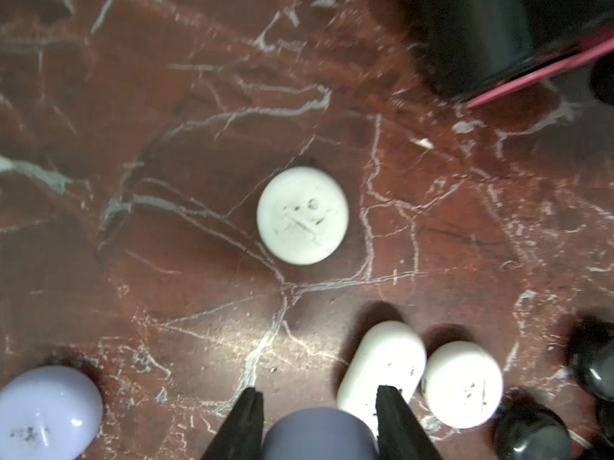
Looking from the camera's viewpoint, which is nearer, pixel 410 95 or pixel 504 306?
pixel 410 95

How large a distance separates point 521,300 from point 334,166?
154 millimetres

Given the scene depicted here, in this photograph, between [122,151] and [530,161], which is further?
[530,161]

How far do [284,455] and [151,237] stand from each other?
5.28 inches

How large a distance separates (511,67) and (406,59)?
0.218 ft

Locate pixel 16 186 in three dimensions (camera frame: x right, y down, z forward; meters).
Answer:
(-0.149, -0.021, 0.160)

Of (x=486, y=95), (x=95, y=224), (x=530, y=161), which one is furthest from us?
(x=530, y=161)

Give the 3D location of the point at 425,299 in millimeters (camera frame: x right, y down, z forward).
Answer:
(77, 42, 190)

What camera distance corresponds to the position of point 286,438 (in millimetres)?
77

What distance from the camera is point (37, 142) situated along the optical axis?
159 mm

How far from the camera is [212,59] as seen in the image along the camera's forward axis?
16.4 cm

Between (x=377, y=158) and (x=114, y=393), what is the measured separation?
0.199 meters

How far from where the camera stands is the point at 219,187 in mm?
171

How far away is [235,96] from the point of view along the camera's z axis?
0.548 ft

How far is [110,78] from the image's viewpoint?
0.160 metres

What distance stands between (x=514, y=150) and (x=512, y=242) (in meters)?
0.056

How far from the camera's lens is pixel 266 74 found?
0.550 ft

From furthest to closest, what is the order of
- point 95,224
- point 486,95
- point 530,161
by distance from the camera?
point 530,161
point 95,224
point 486,95

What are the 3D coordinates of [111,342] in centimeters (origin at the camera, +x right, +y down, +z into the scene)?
(-10.9, 5.9, 17.3)

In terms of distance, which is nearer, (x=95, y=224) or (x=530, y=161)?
(x=95, y=224)

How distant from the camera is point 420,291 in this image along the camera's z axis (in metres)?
0.189

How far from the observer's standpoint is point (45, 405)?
0.505 ft

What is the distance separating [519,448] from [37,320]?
295 mm
